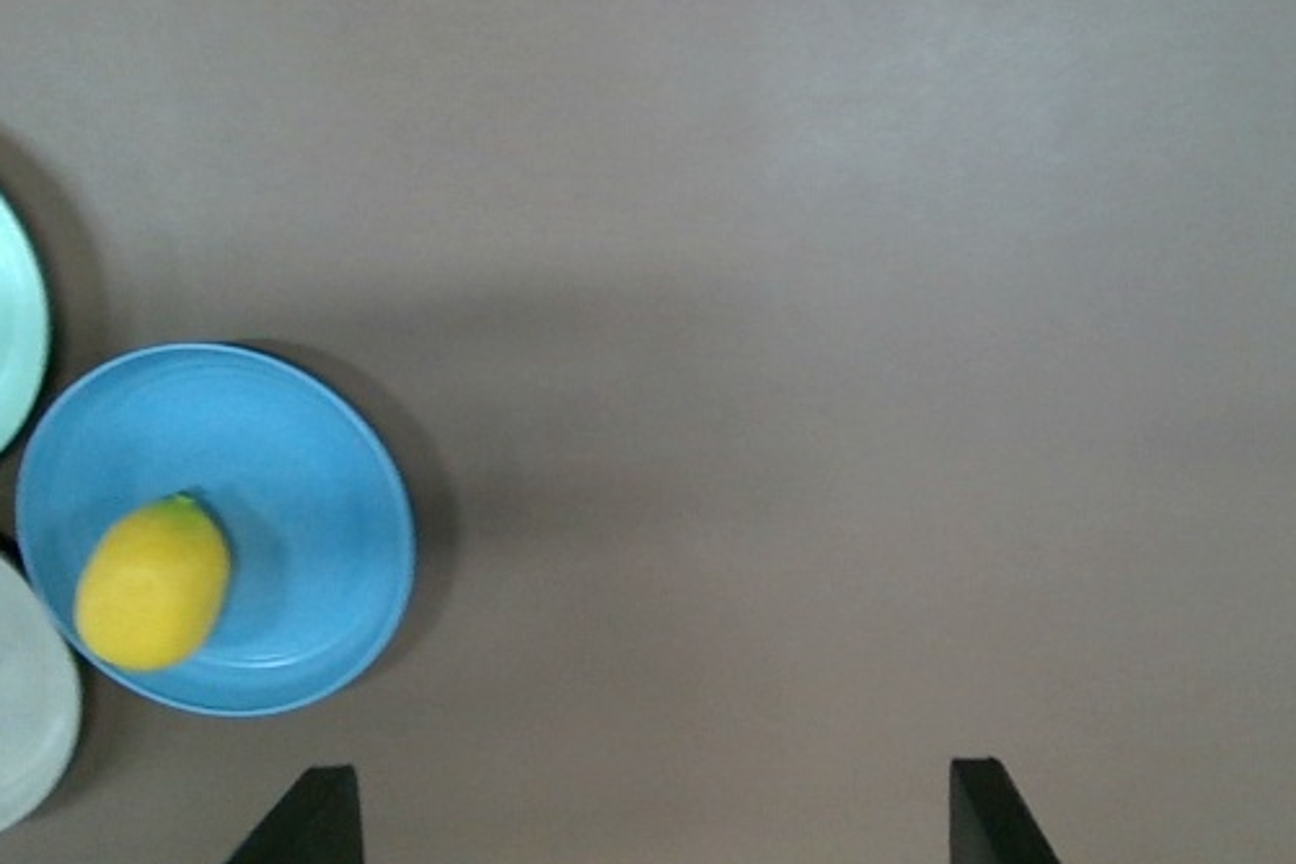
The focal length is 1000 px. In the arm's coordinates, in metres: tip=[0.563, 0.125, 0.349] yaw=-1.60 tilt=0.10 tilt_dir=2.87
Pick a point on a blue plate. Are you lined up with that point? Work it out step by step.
Blue plate: at (228, 425)
Where the gripper would land: (712, 387)
Offset right in the picture ≈ -0.240 m
Offset up in the picture ≈ -0.016 m
Picture right, in the arm's axes = (cos(yaw), sin(yaw)) = (cos(-1.60), sin(-1.60)) = (-0.029, -1.000)
Picture up, in the arm's axes = (-sin(yaw), cos(yaw)) = (1.000, -0.029)
Move = offset right · picture right + offset up · picture up = -0.240 · (-0.029, -1.000) + (-0.016) · (1.000, -0.029) = (-0.009, 0.240) m
New position = tip + move = (0.563, 0.125) + (-0.009, 0.240) = (0.554, 0.365) m
Length of the move = √((-0.009)² + 0.240²) = 0.240 m
Lined up (within 0.02 m)? 0.240 ≥ 0.02, so no
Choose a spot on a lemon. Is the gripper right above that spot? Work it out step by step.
Lemon: at (153, 585)
Where the gripper would land: (712, 387)
Offset right in the picture ≈ -0.254 m
Offset up in the picture ≈ -0.078 m
Picture right, in the arm's axes = (cos(yaw), sin(yaw)) = (cos(-1.60), sin(-1.60)) = (-0.029, -1.000)
Picture up, in the arm's axes = (-sin(yaw), cos(yaw)) = (1.000, -0.029)
Move = offset right · picture right + offset up · picture up = -0.254 · (-0.029, -1.000) + (-0.078) · (1.000, -0.029) = (-0.071, 0.256) m
New position = tip + move = (0.563, 0.125) + (-0.071, 0.256) = (0.492, 0.381) m
Length of the move = √((-0.071)² + 0.256²) = 0.266 m
Lined up (within 0.02 m)? 0.266 ≥ 0.02, so no
